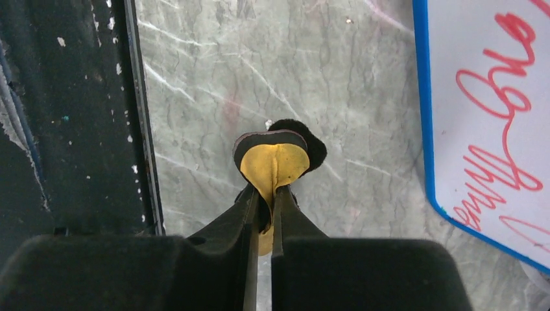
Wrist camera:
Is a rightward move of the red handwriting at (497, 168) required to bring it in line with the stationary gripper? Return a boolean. False
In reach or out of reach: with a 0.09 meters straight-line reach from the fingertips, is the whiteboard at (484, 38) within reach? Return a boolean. False
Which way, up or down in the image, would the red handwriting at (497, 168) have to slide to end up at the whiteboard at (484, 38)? Up
